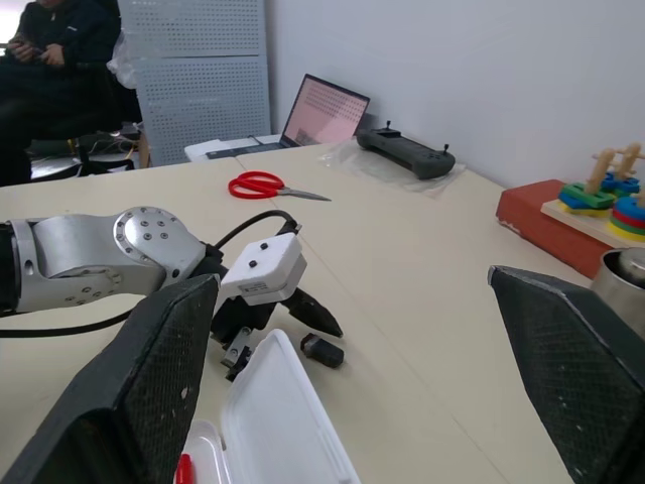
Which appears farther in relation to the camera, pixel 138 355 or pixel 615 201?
pixel 615 201

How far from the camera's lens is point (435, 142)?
861mm

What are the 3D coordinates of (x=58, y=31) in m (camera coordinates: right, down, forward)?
(-0.964, -0.785, 1.465)

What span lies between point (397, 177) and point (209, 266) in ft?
1.644

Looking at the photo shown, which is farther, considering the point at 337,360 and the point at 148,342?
the point at 337,360

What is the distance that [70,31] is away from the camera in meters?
1.467

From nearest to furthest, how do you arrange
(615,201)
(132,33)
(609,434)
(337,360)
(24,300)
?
1. (609,434)
2. (24,300)
3. (337,360)
4. (615,201)
5. (132,33)

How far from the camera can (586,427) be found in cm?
6.8

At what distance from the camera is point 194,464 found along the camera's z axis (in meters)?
0.274

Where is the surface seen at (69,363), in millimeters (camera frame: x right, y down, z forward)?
(-212, 104, 336)

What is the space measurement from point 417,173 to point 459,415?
49.5cm

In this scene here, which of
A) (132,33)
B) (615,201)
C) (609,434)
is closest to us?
(609,434)

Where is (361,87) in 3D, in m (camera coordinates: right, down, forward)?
(0.116, -0.405, 1.038)

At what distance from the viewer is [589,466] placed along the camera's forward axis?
0.067 metres

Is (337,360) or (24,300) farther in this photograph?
(337,360)

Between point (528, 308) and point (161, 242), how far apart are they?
266 mm

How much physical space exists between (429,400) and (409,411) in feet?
0.072

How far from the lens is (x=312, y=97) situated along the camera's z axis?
117.9cm

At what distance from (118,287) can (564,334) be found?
28.6cm

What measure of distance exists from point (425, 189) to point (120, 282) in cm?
54.4

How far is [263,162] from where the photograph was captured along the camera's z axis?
77.4cm

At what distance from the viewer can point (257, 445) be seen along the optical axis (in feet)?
0.850

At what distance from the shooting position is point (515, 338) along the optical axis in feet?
0.303
